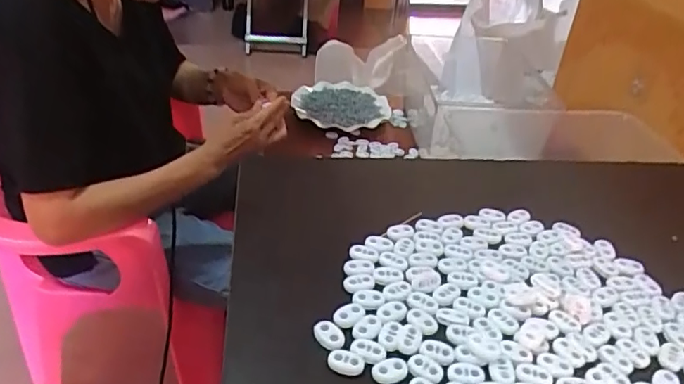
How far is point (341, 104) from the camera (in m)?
1.060
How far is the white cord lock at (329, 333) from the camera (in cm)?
36.2
